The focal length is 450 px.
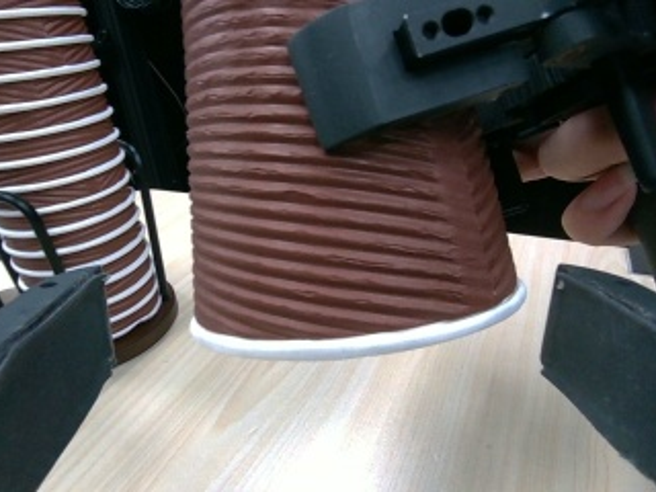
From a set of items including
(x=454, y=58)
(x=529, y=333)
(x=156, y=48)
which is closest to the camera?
(x=454, y=58)

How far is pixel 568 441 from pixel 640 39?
0.204 meters

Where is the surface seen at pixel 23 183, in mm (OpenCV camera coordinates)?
(-168, -35, 231)

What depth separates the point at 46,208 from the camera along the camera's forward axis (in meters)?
0.237

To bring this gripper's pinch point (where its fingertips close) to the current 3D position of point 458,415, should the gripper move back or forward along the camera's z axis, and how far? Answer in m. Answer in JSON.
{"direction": "forward", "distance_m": 0.129}

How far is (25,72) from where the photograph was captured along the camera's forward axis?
21.2 cm

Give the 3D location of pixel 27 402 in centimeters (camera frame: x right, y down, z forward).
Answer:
(-4.9, 2.5, 6.8)

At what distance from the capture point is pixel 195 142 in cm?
9.5

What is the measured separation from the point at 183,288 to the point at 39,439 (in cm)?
30.2

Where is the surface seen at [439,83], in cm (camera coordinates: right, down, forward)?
(1.7, -2.6, 7.1)

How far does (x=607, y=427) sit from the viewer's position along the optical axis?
0.284 feet

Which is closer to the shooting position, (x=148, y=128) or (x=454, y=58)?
(x=454, y=58)

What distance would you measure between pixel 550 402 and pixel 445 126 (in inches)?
8.60

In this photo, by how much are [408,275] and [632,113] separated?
0.164ft

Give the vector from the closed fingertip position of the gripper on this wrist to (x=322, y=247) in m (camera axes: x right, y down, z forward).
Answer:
(-0.001, -0.007, -0.034)

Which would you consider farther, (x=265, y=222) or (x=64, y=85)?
(x=64, y=85)

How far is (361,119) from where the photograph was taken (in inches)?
2.80

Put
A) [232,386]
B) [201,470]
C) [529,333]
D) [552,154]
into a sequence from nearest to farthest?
1. [552,154]
2. [201,470]
3. [232,386]
4. [529,333]

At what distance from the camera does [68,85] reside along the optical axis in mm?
228

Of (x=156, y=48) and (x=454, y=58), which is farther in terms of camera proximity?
(x=156, y=48)

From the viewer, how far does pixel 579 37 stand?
7.1 centimetres

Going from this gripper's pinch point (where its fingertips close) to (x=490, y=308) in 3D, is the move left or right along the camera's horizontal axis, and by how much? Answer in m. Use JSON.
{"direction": "right", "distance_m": 0.031}

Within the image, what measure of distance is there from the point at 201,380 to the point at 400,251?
0.230 meters

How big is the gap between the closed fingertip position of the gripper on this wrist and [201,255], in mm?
35

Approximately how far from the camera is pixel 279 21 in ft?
0.251

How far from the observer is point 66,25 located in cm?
22.4

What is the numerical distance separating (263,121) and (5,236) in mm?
250
